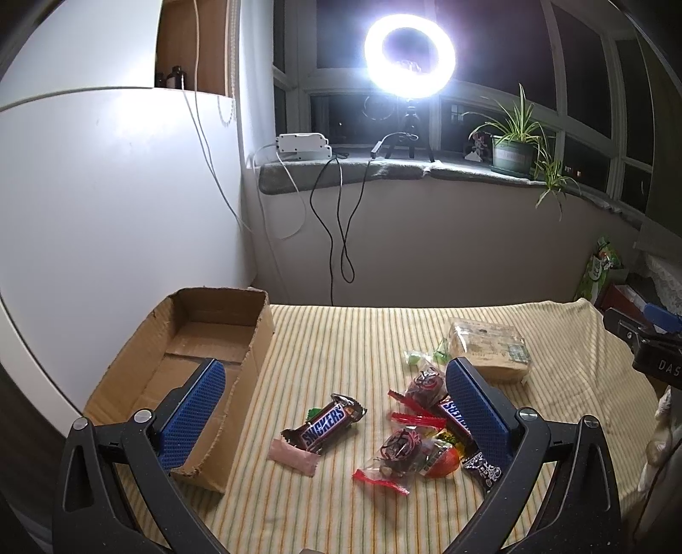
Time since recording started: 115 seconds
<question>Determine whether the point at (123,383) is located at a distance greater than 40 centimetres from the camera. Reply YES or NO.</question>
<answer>NO</answer>
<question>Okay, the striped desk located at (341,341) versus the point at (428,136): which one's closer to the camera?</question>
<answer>Comparing the striped desk located at (341,341) and the point at (428,136), the smaller distance from the camera belongs to the striped desk located at (341,341).</answer>
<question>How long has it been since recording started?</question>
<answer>It has been 115 seconds since recording started.</answer>
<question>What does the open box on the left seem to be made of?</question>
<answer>Brown cardboard</answer>
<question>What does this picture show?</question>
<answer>A two-jawed gripper reaches over a striped cloth holding wrapped snacks and an open box, with a bright ring light and a potted plant on the windowsill behind.</answer>
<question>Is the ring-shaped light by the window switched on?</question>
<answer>Yes, it's on.</answer>
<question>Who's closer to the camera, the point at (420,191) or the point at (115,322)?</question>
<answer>Comparing the point at (420,191) and the point at (115,322), the smaller distance from the camera belongs to the point at (115,322).</answer>
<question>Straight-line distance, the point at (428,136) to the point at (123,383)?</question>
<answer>The segment joining the point at (428,136) and the point at (123,383) has a length of 149.9 centimetres.</answer>
